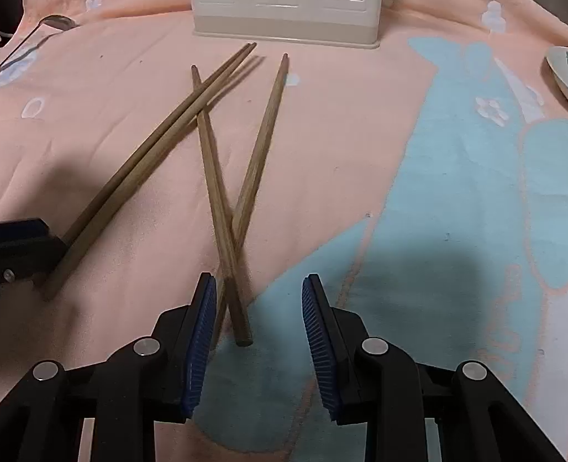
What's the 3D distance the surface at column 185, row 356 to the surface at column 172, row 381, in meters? 0.008
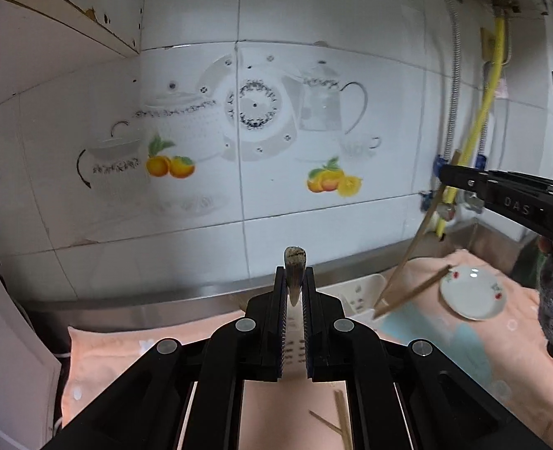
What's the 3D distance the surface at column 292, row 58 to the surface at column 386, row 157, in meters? 0.229
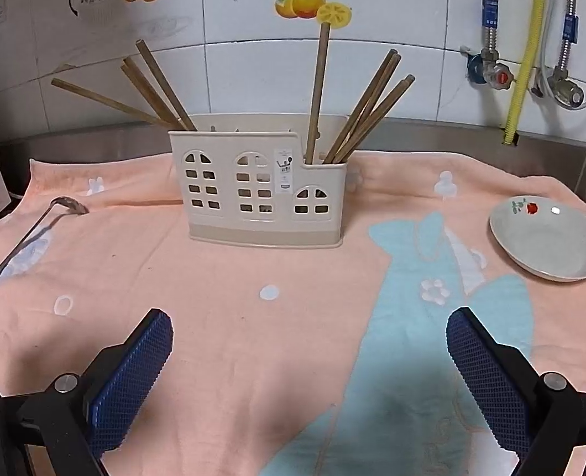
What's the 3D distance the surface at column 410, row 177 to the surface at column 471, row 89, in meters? 0.164
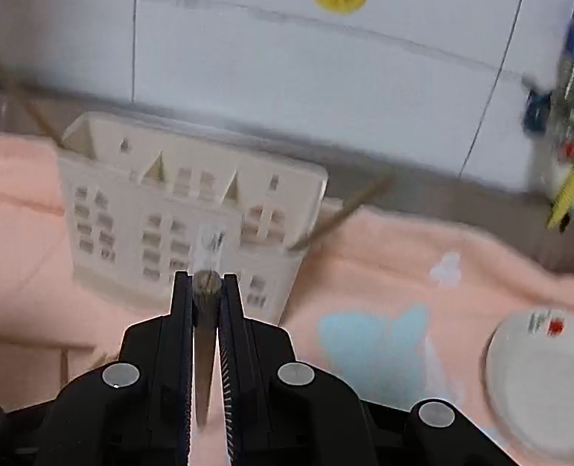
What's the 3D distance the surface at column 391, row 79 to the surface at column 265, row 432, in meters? 0.356
